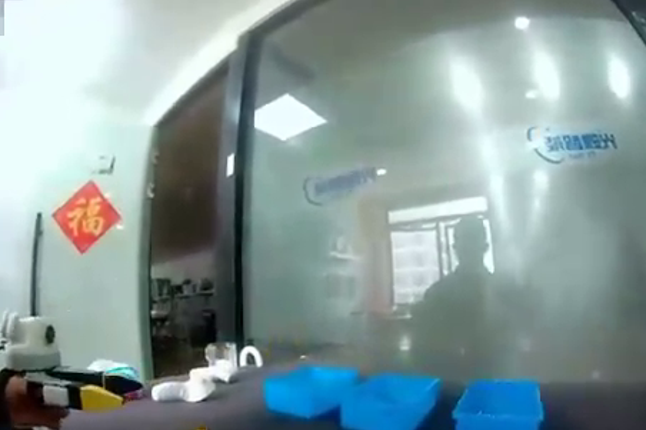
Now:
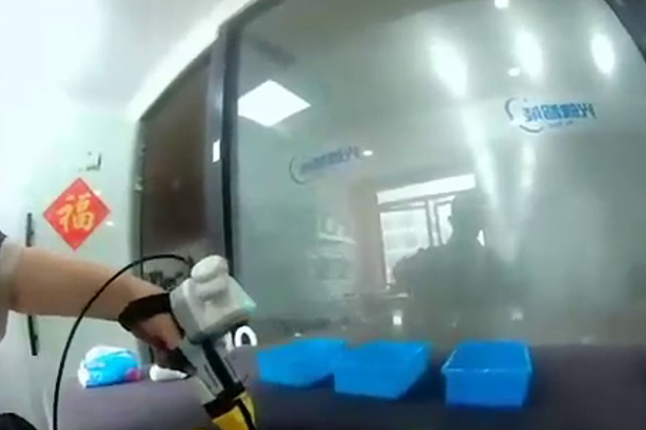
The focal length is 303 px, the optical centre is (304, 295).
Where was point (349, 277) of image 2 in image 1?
[357, 296]
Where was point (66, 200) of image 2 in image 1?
[77, 203]
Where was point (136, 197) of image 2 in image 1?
[147, 204]
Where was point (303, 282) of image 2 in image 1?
[312, 303]
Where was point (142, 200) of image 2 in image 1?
[153, 207]
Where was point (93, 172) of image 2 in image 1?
[105, 175]
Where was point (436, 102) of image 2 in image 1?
[454, 125]
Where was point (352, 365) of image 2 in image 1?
[361, 400]
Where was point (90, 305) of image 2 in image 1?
moved
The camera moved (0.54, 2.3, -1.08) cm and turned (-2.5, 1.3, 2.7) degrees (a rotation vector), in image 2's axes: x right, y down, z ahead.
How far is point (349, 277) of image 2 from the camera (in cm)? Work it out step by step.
In image 1: (357, 296)
Lens distortion: small
Without the rotation = (357, 296) rotated by (2.5, -1.3, -2.7) degrees = (350, 280)
Parallax in y = 280 - 277 = 3 px, too small to triangulate
Depth: about 79.4 cm
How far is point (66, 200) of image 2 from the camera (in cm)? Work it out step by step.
In image 1: (77, 203)
Lens distortion: too large to triangulate
Depth: about 131.5 cm
